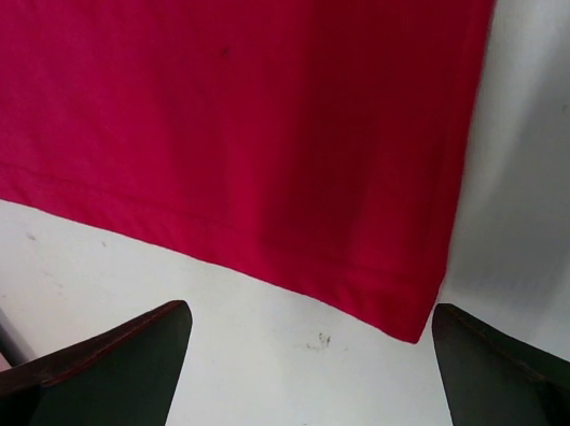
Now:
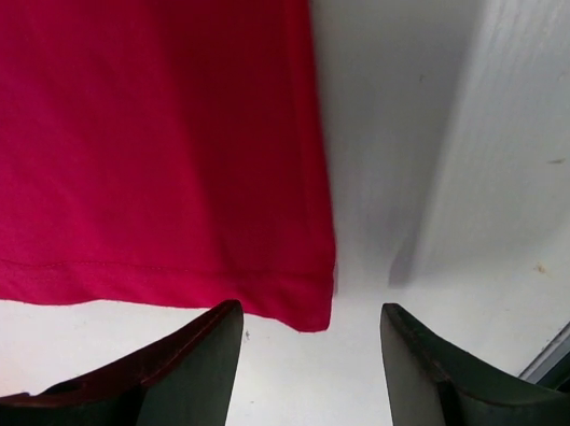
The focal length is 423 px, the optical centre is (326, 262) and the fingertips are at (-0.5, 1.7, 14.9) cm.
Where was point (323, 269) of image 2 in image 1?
[431, 278]
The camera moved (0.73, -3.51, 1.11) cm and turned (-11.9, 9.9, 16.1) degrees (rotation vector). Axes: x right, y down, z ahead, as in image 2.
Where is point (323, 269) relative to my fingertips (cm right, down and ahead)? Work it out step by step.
Match in image 1: (431, 278)
Lens distortion: small
Without the rotation = (431, 278) rotated by (11.9, -9.9, -16.1) degrees = (346, 172)
Shift in y = 172 − 269 = -97 px
Pixels from centre = 172 − 262 = -90 px
Depth = (focal length × move down − pixels from centre × move ahead) / shift = (423 × (-3.51) − (-90) × 1.11) / (-97) = (-1484.73 − (-99.9)) / (-97) = -1384.83 / (-97) = 14.3 cm
Right of the camera = (x − centre x) × depth / focal length = (323 − 326) × 14.3 / 423 = -0.1 cm
Down from the camera = (y − centre y) × depth / focal length = (269 − 262) × 14.3 / 423 = 0.2 cm
Offset = (right, down, depth) − fingertips = (-0.1, 0.2, 14.3) − (-0.5, 1.7, 14.9) = (0.4, -1.5, -0.6) cm
Between the fingers? maybe
